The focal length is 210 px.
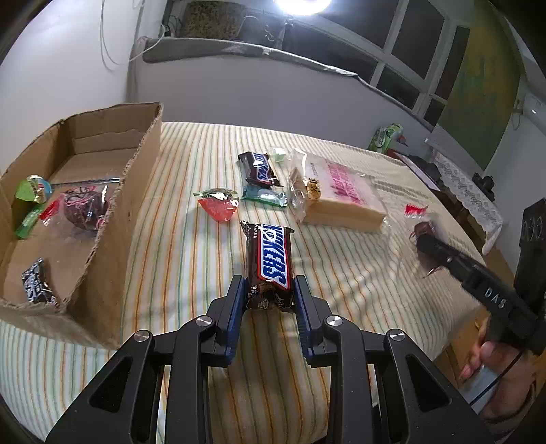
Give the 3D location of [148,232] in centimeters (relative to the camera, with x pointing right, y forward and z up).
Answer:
(-9.4, 14.6, -0.3)

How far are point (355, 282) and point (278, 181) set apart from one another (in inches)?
5.21

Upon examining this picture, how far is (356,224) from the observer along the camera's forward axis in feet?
0.659

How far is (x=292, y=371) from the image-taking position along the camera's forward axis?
0.103 m

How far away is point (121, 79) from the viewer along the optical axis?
1.328ft

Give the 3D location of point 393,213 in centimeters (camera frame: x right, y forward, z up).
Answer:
(18.1, 26.6, 2.1)

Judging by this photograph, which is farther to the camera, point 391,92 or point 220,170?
point 391,92

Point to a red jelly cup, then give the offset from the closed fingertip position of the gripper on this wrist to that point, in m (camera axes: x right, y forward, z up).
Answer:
(218, 204), offset (-0.040, 0.036, 0.053)

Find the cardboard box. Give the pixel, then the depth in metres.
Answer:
(113, 225), 0.081 metres

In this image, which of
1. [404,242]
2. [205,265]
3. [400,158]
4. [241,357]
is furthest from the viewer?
[400,158]

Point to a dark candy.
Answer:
[35, 281]

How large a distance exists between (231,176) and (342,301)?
0.169m

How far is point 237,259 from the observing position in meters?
0.152

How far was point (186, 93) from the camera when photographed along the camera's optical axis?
22.62 inches

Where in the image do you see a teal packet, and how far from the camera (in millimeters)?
(264, 196), 209 millimeters

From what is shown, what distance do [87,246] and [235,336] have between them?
133mm

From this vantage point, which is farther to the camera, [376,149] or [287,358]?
[376,149]

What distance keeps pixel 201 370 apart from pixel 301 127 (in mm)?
867

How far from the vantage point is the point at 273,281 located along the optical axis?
0.103m

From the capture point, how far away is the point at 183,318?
0.110m

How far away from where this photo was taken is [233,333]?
7.6cm

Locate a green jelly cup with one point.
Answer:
[32,188]

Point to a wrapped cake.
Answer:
[85, 208]
